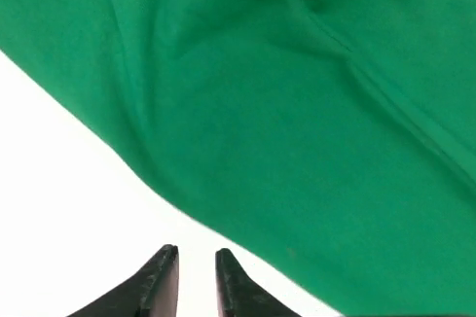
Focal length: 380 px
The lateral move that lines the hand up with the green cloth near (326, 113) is 2.2 in to the right.
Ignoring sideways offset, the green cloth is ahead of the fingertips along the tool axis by 2.1 in.
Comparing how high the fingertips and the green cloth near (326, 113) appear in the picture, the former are lower.
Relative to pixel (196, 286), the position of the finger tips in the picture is higher.
